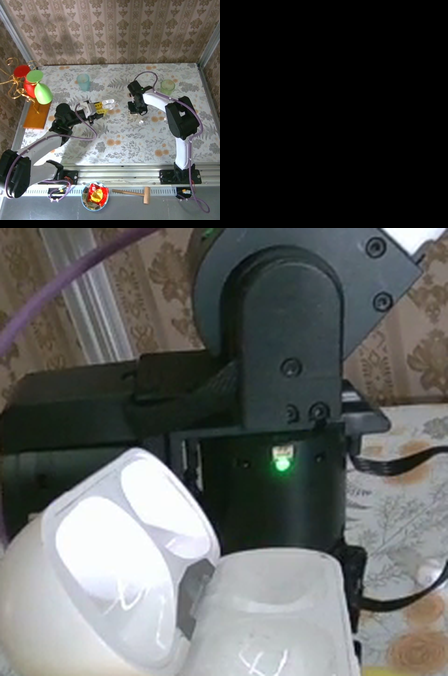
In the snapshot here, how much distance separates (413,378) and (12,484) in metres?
0.60

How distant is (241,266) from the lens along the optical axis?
22.1 cm

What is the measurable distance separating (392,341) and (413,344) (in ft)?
0.07

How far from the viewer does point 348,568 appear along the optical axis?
0.947 feet

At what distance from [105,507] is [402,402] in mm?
755

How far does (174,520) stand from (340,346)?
14.5 cm

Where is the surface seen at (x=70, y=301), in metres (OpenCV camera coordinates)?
(-0.183, -0.179, 0.875)

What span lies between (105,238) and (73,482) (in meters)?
0.65

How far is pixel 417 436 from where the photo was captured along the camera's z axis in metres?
0.67

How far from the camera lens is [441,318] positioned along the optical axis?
2.414 feet

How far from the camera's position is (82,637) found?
2.56 inches

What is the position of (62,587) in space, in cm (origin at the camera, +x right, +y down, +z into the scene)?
(-1.4, 1.2, 6.6)

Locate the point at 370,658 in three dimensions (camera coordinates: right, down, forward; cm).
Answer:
(8.9, 12.5, 43.8)

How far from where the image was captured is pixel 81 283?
2.830 feet

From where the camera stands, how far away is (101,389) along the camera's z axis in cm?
25.8

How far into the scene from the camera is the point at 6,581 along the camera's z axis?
0.07 m

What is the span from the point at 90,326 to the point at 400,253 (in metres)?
0.70

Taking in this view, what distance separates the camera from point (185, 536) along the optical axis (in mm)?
91

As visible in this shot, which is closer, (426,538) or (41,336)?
(426,538)
